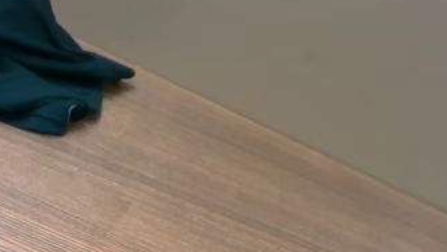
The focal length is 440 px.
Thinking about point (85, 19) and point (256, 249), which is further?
point (85, 19)

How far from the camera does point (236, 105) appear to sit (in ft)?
2.07

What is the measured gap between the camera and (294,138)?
634 mm

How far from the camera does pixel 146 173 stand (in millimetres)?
421

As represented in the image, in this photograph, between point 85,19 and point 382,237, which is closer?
point 382,237

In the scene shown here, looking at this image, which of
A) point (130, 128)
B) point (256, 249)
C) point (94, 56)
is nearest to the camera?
point (256, 249)

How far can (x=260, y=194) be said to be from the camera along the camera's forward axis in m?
0.47

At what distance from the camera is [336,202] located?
524 millimetres

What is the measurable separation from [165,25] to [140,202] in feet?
0.98

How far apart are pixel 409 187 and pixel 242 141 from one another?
0.886 feet

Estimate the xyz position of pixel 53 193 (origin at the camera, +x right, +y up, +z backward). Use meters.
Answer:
(-0.133, -0.053, -0.348)

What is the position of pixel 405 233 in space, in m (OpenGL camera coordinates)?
(0.227, -0.134, -0.527)

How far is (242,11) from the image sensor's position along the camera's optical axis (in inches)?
22.56

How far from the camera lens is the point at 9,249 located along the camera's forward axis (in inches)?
11.32

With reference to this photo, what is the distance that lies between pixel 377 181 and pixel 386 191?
2.5 centimetres

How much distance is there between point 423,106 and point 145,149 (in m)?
0.37

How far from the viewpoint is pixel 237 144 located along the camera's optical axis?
0.55 metres

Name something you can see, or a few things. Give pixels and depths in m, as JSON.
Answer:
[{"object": "plain wall", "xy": [381, 39], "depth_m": 0.553}]
